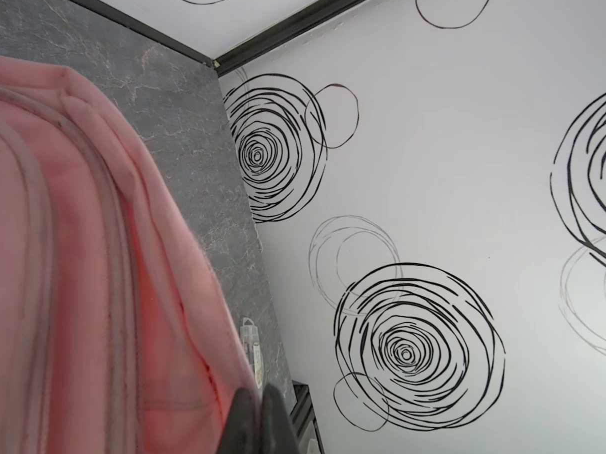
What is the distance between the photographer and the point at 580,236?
0.61 meters

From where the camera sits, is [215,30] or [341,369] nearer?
[215,30]

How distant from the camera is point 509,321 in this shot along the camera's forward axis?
2.159 ft

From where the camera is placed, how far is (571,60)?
58.5cm

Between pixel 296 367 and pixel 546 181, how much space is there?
0.60 metres

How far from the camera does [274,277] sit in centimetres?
79.7

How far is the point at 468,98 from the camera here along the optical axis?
63.2cm

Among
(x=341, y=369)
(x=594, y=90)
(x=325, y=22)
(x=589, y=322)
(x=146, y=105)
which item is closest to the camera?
(x=146, y=105)

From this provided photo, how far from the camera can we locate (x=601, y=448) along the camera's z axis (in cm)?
64.2

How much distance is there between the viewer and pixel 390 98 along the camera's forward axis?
0.67 meters

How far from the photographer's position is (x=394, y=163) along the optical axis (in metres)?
0.68

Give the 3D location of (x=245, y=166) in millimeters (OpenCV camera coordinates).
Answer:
(-141, -136, 786)

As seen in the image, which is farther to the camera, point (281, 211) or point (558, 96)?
point (281, 211)

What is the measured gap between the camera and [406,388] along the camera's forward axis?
0.73m

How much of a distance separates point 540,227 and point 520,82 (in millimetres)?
232

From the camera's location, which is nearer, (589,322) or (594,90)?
(594,90)

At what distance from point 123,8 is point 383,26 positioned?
0.47 meters

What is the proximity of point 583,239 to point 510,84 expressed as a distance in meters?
0.27

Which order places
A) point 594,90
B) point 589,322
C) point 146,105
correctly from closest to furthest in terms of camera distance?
point 146,105
point 594,90
point 589,322

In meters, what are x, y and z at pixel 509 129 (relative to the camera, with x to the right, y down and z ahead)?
(0.348, -0.158, 0.620)

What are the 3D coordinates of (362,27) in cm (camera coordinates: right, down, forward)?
(11.5, -37.2, 67.0)

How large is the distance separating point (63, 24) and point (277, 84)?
441 millimetres

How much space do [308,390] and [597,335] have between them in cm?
53.1
